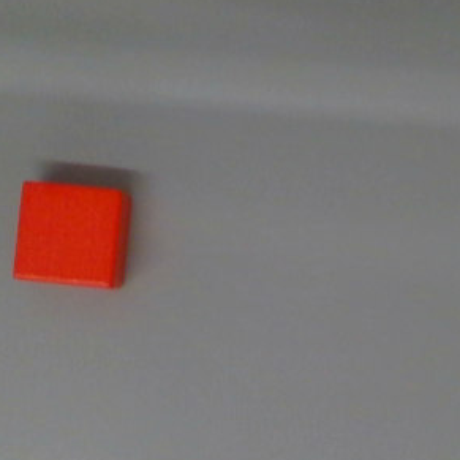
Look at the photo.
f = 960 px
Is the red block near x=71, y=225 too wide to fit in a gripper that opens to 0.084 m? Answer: No
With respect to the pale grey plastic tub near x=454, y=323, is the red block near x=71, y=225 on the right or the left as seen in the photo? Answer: left
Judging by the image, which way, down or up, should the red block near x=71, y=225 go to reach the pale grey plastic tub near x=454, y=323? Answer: down
